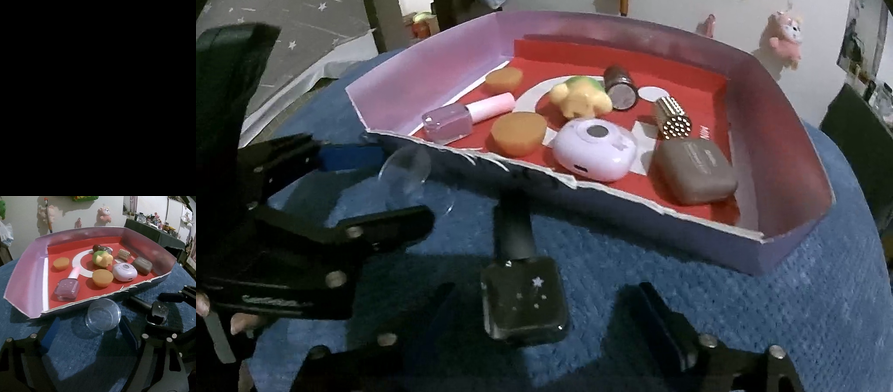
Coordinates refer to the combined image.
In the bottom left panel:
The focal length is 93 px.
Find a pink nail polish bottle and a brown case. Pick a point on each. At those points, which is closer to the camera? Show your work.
Pink nail polish bottle: pixel (67, 289), depth: about 13.8 cm
Brown case: pixel (142, 265), depth: about 18.4 cm
Depths: 13.8 < 18.4
Closer to the camera: pink nail polish bottle
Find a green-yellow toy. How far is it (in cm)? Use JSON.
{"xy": [102, 258], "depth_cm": 18.5}
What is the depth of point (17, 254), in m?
0.994
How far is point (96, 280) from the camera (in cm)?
15.4
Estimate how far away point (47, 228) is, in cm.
91.1
